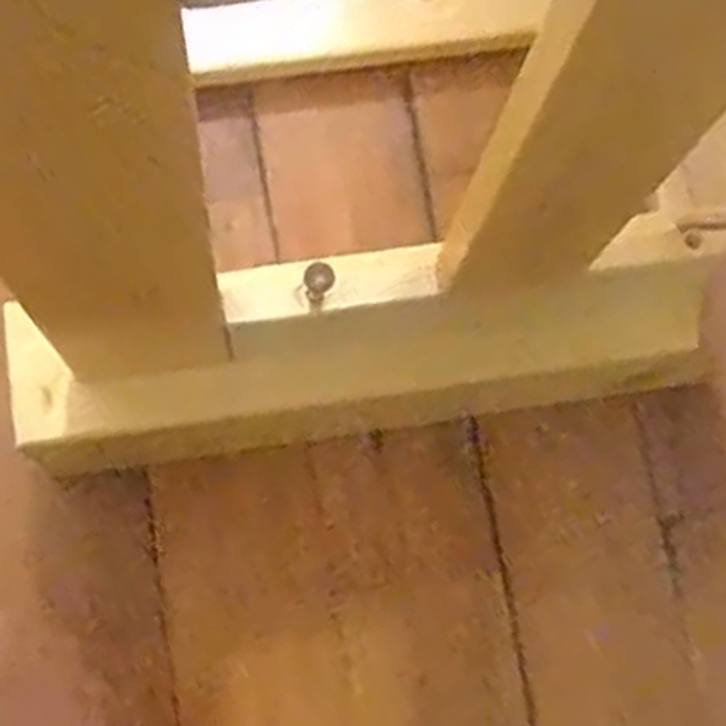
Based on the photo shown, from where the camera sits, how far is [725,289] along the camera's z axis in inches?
14.28

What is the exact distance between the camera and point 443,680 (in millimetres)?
577

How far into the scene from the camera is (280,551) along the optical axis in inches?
23.05

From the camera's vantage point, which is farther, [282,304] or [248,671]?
[248,671]

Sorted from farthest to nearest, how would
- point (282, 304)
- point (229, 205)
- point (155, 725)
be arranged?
point (229, 205) > point (155, 725) > point (282, 304)

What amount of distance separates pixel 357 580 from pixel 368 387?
13.2 cm

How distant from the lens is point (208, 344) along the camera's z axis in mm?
464

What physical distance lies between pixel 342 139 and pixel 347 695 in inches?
12.09

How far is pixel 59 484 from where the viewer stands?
1.914 ft

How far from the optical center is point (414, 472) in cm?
59.4

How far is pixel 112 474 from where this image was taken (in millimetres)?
585

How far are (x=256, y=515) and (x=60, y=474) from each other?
0.107 metres

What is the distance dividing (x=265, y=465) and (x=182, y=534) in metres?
0.057

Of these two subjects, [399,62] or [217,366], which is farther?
[399,62]

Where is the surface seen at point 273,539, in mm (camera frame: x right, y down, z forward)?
(-48, 94, 587)

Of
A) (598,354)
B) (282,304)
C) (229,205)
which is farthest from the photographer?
(229,205)

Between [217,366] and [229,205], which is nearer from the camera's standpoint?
[217,366]

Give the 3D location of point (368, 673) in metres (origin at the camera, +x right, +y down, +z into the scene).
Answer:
(0.002, 0.162, 0.574)

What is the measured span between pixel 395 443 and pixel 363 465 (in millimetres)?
21

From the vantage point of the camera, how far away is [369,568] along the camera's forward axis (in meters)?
0.585

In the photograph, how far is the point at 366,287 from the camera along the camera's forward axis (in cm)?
45.0

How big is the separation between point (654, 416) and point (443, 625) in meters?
0.161

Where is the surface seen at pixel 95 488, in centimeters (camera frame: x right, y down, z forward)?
(-14.4, 6.7, 58.4)
